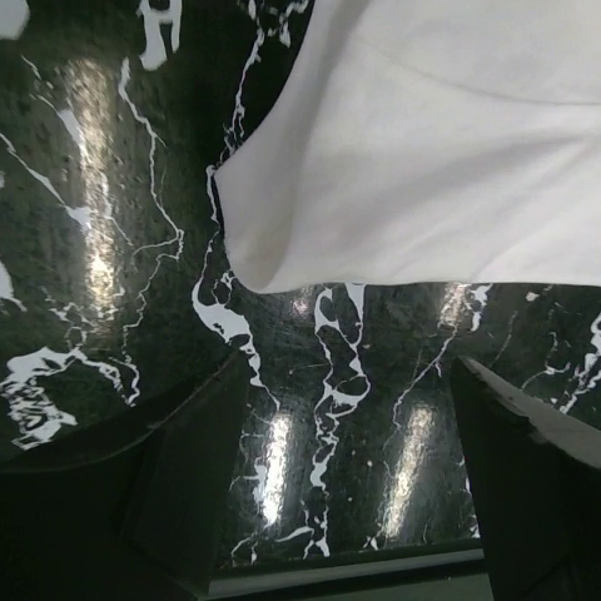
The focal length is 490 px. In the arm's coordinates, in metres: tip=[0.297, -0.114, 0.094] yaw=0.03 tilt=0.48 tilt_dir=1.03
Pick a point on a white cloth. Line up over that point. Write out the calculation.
White cloth: pixel (463, 140)
Spot straight below the gripper: (303, 271)
Offset right in the picture ≈ 0.070 m
Offset up in the picture ≈ 0.055 m
Picture right, in the arm's axes = (cos(yaw), sin(yaw)) = (cos(0.03), sin(0.03)) = (1.000, 0.030)
Picture up, in the arm's axes = (-sin(yaw), cos(yaw)) = (-0.030, 1.000)
Move = offset right × picture right + offset up × picture up = 0.070 × (1.000, 0.030) + 0.055 × (-0.030, 1.000) = (0.068, 0.057) m
New position = tip + move = (0.297, -0.114) + (0.068, 0.057) = (0.365, -0.057) m
Length of the move = √(0.068² + 0.057²) = 0.089 m
Lined up to begin with (within 0.02 m)? 0.089 ≥ 0.02, so no
